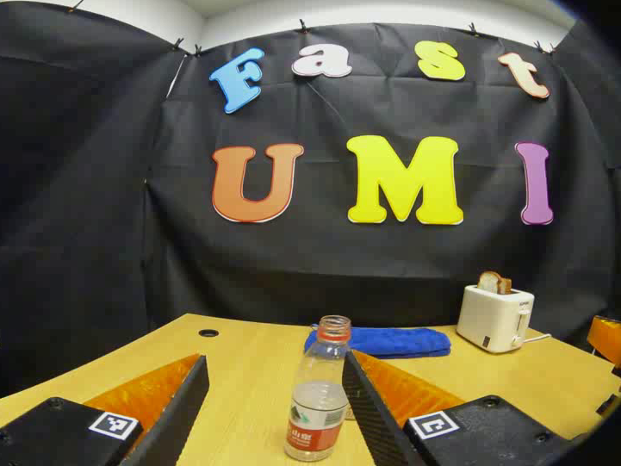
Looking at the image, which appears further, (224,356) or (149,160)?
(149,160)

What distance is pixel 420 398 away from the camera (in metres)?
0.090

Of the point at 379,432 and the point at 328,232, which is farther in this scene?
the point at 328,232

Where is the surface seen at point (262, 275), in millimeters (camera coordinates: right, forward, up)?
(-135, 750, -135)

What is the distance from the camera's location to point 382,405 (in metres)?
0.087

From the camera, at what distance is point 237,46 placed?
874 millimetres

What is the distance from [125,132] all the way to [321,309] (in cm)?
86.6

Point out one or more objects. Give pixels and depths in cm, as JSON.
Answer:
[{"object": "toaster", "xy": [495, 315], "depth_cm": 49.8}, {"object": "table", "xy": [250, 351], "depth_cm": 52.3}, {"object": "bottle", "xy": [319, 390], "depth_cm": 19.6}, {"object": "towel", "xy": [379, 341], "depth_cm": 55.0}]

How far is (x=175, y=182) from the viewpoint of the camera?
766 millimetres

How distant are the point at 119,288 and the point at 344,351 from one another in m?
0.718

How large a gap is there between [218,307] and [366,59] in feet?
3.615

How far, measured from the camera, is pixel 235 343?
0.557m

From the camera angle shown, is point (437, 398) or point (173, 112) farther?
point (173, 112)

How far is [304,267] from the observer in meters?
0.744

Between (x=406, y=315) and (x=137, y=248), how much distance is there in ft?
2.724

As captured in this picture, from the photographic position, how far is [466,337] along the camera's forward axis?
23.23 inches

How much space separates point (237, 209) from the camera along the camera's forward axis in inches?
30.45

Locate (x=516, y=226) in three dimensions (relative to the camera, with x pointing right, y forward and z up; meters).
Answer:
(0.618, 0.645, 0.027)
